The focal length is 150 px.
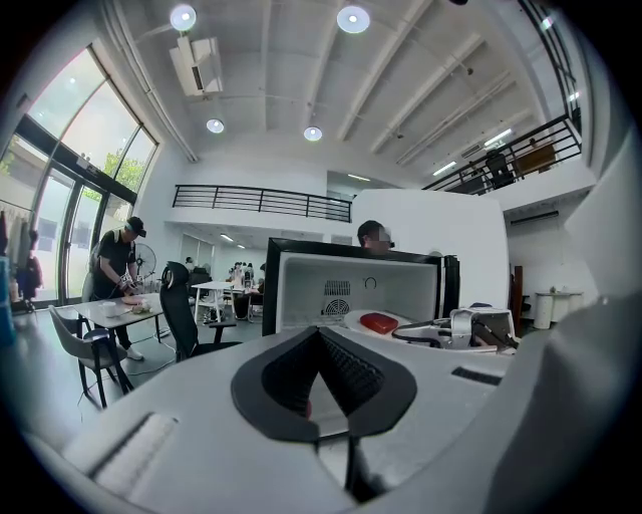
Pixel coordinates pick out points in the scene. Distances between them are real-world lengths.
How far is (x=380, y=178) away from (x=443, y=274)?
5.76m

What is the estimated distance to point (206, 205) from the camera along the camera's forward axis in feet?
11.68

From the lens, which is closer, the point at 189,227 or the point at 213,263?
the point at 189,227

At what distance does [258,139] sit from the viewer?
394.9cm

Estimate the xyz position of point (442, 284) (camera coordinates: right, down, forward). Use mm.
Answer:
(306, 73, 317)

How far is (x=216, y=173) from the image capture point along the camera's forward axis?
3673 millimetres

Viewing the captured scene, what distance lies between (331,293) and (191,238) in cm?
565.5

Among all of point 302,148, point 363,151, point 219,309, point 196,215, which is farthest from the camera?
point 363,151

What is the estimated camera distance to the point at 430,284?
0.33 meters

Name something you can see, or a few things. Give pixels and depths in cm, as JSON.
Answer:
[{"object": "food", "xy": [379, 322], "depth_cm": 26.4}, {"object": "fridge", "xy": [300, 281], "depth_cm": 44.5}]

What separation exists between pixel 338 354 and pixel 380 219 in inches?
140.52

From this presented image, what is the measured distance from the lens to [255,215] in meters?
3.95

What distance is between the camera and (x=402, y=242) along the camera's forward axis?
2.60 meters

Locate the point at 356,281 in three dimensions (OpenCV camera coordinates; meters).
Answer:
(0.120, 0.087, 0.495)

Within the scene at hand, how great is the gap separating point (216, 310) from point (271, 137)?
5.18 meters

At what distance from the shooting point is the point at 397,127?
11.736 ft

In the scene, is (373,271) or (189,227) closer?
(373,271)

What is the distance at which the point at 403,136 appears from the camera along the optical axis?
3856mm
